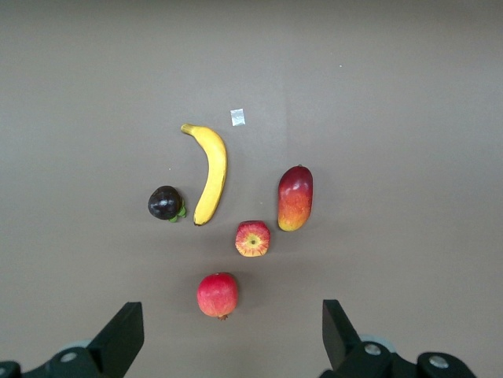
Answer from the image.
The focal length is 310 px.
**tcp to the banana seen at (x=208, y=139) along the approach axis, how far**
Something like 0.402 m.

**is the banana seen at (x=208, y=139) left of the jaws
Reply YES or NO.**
YES

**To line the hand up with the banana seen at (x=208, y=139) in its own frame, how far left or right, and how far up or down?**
Move 0.073 m to the left and 0.123 m up.

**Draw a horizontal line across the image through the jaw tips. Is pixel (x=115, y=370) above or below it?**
In the image, pixel (x=115, y=370) is below the jaw tips.

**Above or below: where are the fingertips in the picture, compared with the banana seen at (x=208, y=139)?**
The fingertips appear below the banana seen at (x=208, y=139) in the picture.

